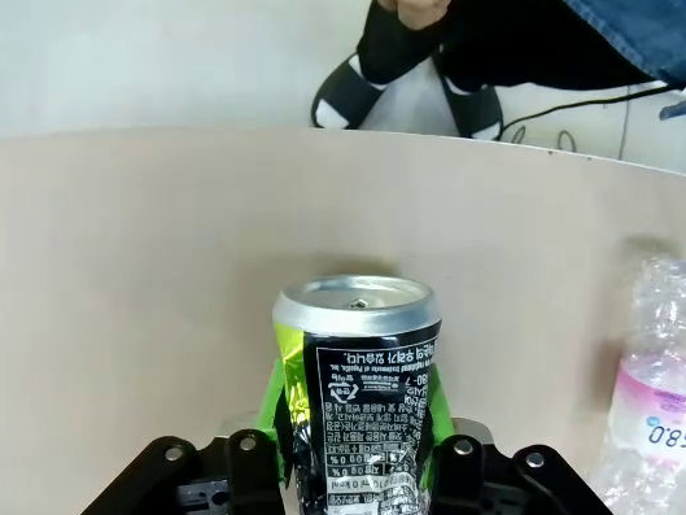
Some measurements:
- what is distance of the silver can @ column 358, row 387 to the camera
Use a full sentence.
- The silver can @ column 358, row 387 appears at a camera distance of 115 millimetres.
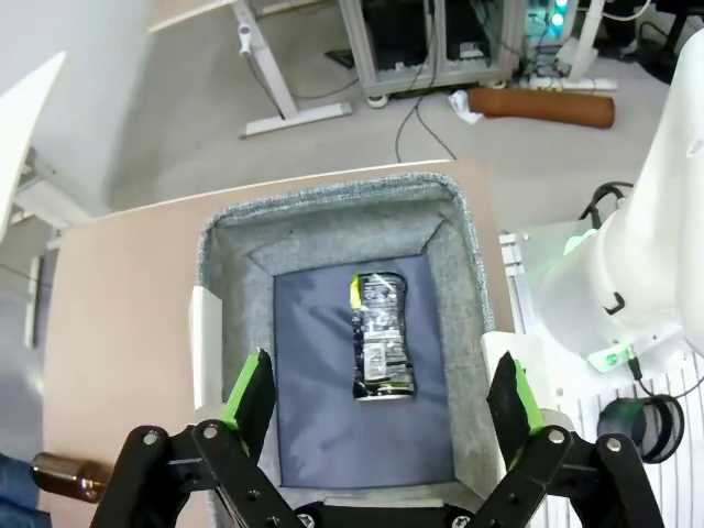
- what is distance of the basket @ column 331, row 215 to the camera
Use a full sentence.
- The basket @ column 331, row 215 appears at a camera distance of 332 millimetres.
